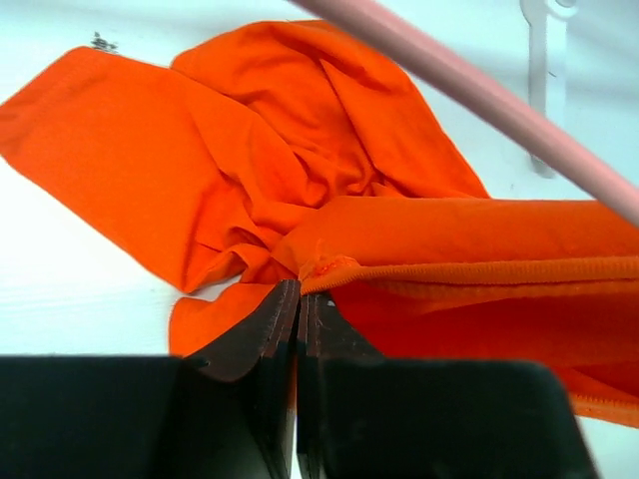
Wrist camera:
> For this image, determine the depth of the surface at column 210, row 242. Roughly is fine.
0.28 metres
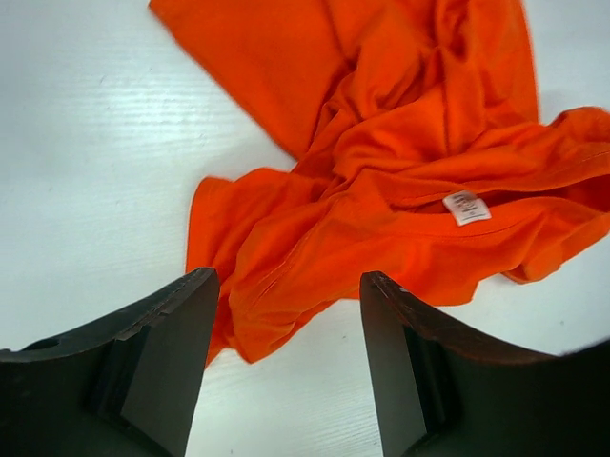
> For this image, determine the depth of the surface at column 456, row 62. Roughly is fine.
0.26 metres
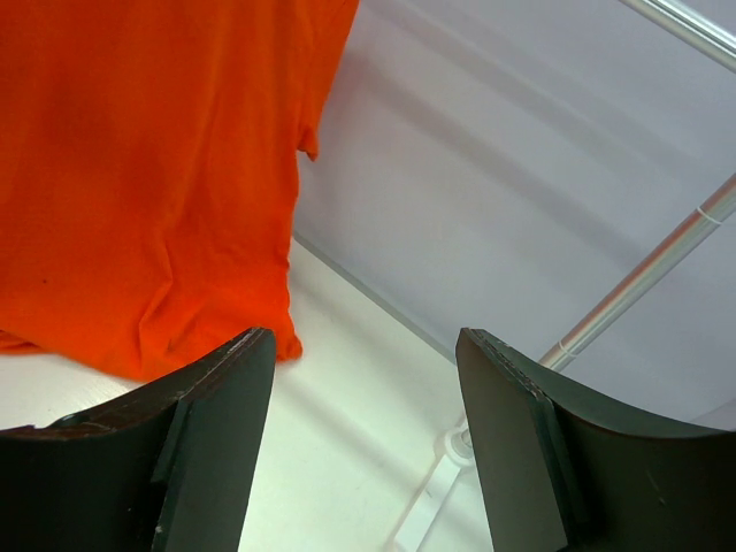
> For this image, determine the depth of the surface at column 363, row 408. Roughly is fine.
0.62 metres
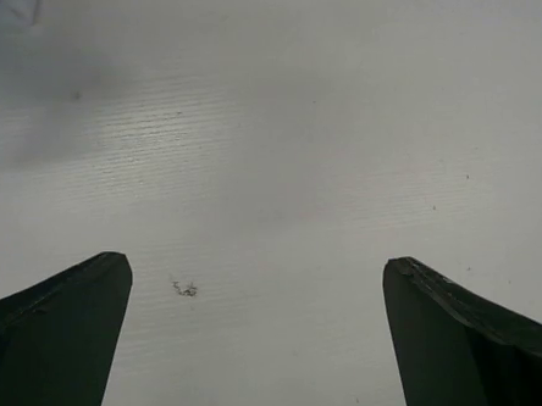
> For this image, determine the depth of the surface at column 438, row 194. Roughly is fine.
0.37 metres
